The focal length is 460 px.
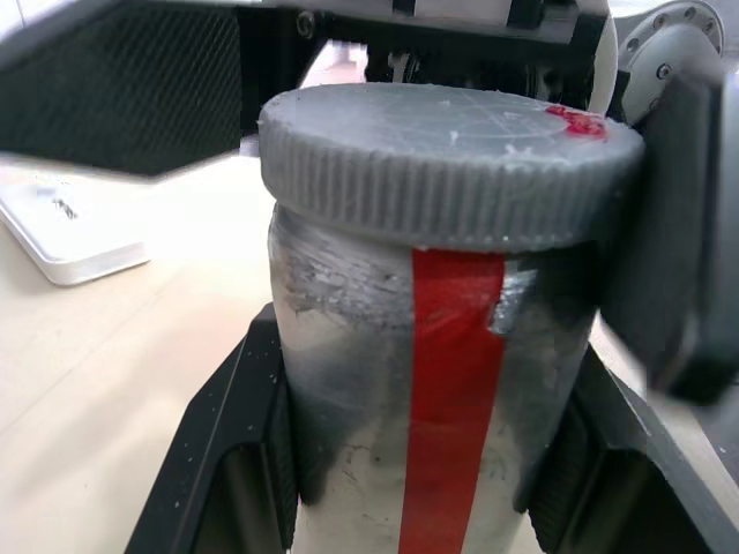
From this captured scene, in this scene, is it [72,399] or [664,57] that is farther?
[72,399]

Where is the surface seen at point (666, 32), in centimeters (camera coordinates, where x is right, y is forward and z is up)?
(11.4, 17.2, 9.5)

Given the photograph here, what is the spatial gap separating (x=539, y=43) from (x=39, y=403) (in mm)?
301

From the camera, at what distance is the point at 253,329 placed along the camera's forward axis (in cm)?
7.2

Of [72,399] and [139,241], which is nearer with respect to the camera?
[72,399]

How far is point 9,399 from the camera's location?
25.6cm

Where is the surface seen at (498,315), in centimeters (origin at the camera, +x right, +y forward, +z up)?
(1.5, 5.3, -0.4)

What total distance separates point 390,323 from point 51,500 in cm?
23.1

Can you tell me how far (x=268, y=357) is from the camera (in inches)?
2.64

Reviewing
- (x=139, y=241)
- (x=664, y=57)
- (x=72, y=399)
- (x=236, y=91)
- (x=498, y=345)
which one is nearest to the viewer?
(x=498, y=345)

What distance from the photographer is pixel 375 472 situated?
0.061 m

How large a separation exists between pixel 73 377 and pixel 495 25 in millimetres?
301

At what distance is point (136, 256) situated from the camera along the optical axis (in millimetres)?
377

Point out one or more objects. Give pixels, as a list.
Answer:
- jar (445, 380)

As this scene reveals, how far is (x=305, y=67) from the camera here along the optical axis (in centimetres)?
8.4

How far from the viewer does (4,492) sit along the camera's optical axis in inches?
8.14

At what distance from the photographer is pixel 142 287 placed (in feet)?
1.175

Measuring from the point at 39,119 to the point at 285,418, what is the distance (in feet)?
0.205
